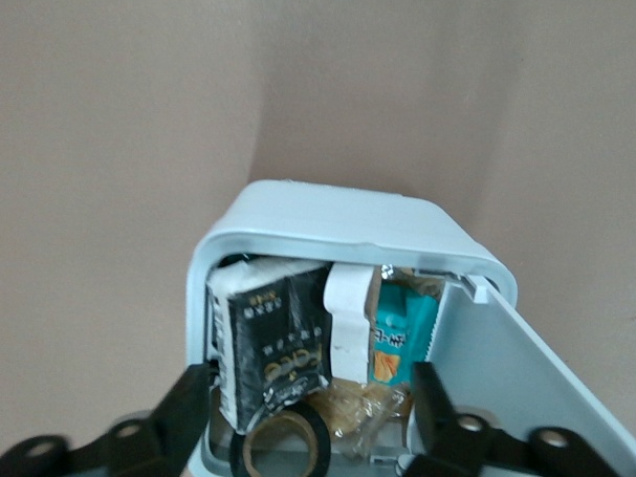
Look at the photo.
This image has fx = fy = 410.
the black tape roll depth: 0.218 m
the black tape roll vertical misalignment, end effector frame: 0.048 m down
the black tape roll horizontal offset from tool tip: 0.009 m to the left
